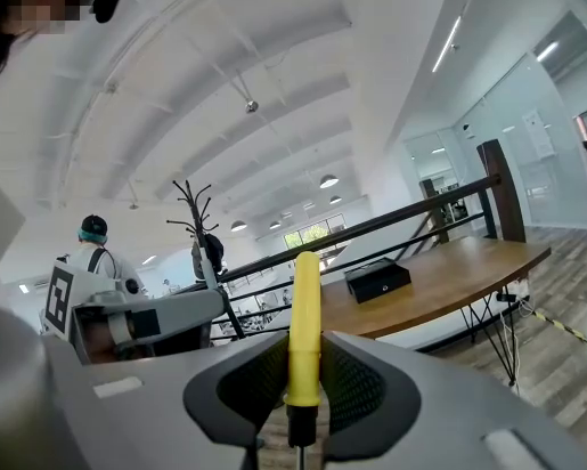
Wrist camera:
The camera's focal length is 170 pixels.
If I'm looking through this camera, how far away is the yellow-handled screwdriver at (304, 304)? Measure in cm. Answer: 9.6 cm.
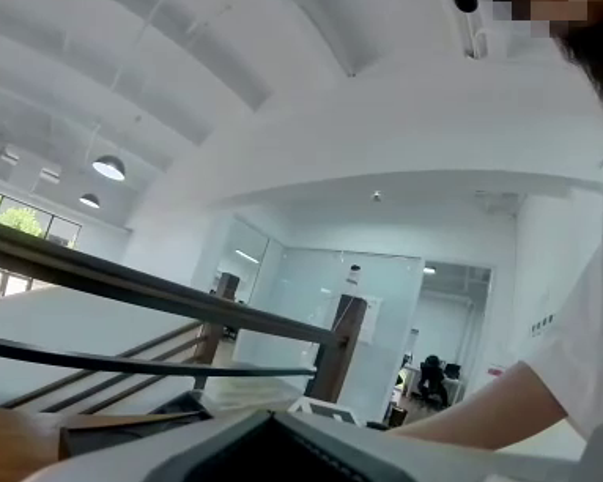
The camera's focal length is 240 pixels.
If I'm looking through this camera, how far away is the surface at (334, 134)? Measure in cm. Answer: 213.1 cm.
